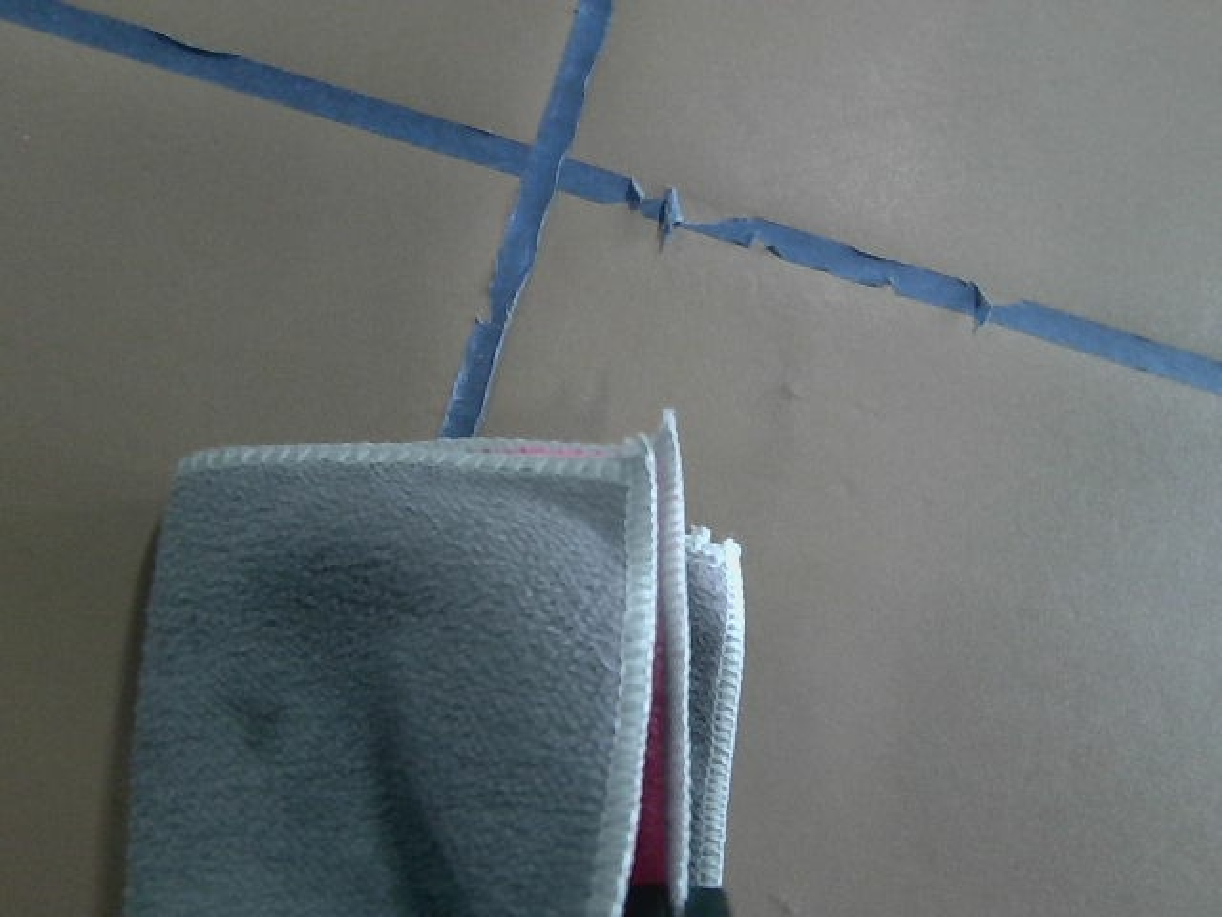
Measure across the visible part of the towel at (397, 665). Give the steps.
Physical size ≈ 12.2 cm
Opposite edges: (142, 665), (707, 665)
Size in the image = 707 - 142 = 565 px
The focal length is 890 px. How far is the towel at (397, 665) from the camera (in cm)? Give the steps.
Depth = focal length * physical size / size in the image = 890 * 12.2 / 565 = 19.2 cm
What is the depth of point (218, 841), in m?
0.178
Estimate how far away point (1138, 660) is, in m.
0.236
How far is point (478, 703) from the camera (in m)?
0.168
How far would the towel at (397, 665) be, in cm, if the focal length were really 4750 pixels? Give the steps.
Depth = focal length * physical size / size in the image = 4750 * 12.2 / 565 = 102.6 cm
